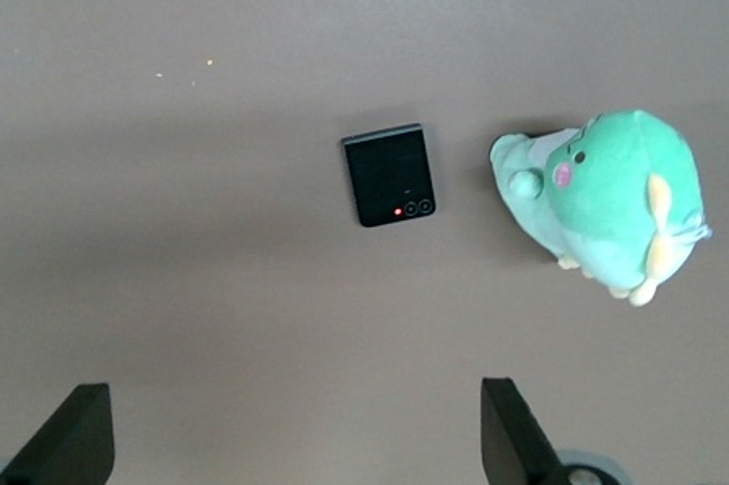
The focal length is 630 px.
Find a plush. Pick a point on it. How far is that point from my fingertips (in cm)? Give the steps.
Where the fingertips would meet: at (296, 393), depth ≈ 16.4 cm
Plush: at (606, 193), depth ≈ 39.4 cm
Forward = object depth − fingertip depth = 39.4 − 16.4 = 23.0 cm
Right of the fingertips ≈ 17.9 cm
Down from the fingertips ≈ -4.1 cm
Straight-line distance = √(forward² + right² + down²) = √(23.0² + 17.9² + (-4.1)²) = 29.4 cm
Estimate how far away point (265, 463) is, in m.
0.620
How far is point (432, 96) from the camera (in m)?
0.552
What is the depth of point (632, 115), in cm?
40.5
